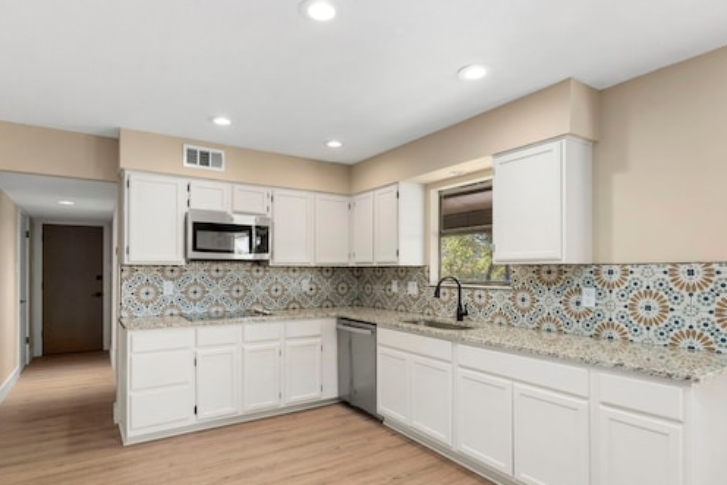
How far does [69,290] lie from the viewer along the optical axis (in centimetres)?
701

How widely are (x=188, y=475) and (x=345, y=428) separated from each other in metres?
1.27

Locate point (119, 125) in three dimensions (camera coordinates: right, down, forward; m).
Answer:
(-1.91, -0.91, 3.43)

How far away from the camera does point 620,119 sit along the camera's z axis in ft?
8.80

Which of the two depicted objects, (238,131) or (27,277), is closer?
(238,131)

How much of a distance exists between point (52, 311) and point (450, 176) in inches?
265

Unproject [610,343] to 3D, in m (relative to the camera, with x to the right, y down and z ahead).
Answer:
(1.42, 0.59, 2.48)

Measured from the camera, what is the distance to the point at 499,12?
6.53ft

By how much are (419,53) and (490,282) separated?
6.45 ft

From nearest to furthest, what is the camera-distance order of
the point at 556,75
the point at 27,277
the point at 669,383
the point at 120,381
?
the point at 669,383 → the point at 556,75 → the point at 120,381 → the point at 27,277

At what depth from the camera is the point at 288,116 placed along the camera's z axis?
329 centimetres

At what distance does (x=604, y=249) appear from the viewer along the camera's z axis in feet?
8.86

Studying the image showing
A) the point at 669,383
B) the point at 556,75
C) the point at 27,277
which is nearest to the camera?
the point at 669,383

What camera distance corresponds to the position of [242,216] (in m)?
4.03

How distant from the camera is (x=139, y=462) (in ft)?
9.38

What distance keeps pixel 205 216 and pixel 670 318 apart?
135 inches

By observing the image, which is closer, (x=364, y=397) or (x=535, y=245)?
(x=535, y=245)

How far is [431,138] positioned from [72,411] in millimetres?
4134

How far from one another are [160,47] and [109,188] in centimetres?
266

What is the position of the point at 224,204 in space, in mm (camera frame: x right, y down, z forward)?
(-1270, -341, 3972)

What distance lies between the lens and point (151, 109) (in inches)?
122

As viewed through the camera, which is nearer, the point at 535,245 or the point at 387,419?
the point at 535,245

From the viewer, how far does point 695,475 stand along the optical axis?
1.75 meters
